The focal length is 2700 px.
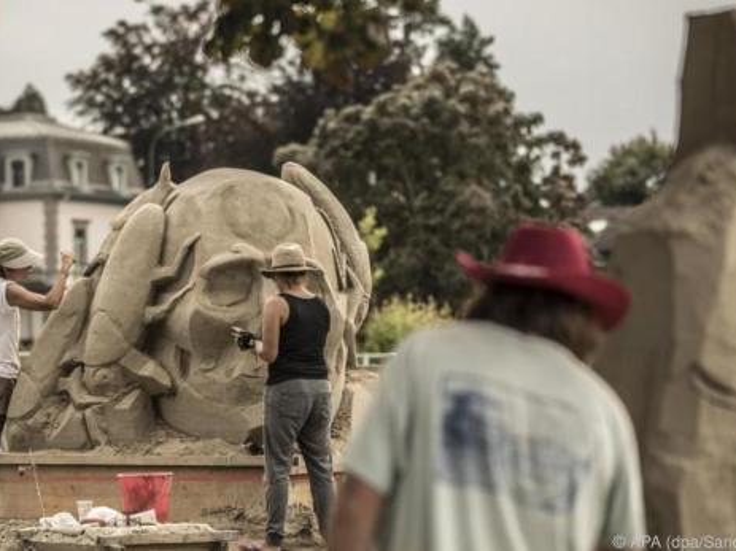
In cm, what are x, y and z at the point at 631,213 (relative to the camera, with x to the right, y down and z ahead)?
(92, -22, 938)

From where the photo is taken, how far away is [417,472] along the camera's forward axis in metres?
7.05

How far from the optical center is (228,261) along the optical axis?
17.9m

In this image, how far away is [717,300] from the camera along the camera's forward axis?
874 centimetres

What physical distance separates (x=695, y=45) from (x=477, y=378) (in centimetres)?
285

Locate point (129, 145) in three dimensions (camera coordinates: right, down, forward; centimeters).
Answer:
(-675, -369, 7648)

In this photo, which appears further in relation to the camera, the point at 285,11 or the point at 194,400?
the point at 194,400

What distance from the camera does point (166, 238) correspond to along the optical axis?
60.8 feet

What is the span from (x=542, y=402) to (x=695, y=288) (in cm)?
188

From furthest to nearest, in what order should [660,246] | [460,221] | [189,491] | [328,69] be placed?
[460,221], [189,491], [328,69], [660,246]

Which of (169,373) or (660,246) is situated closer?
(660,246)

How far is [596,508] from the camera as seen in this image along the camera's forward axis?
281 inches

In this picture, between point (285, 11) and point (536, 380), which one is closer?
point (536, 380)

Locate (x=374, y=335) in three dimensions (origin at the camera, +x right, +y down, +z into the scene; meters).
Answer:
(0.10, 0.96, 42.97)

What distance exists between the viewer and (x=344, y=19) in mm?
11704

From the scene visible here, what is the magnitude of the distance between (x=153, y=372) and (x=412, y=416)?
11287 millimetres

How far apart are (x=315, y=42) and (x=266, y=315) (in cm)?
312

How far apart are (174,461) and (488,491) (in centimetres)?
1059

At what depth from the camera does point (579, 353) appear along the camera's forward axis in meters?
7.52

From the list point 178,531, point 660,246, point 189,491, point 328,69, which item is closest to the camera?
point 660,246

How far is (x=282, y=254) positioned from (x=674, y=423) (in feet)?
19.4

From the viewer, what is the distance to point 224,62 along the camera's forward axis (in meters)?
12.7

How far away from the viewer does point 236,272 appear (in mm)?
17990
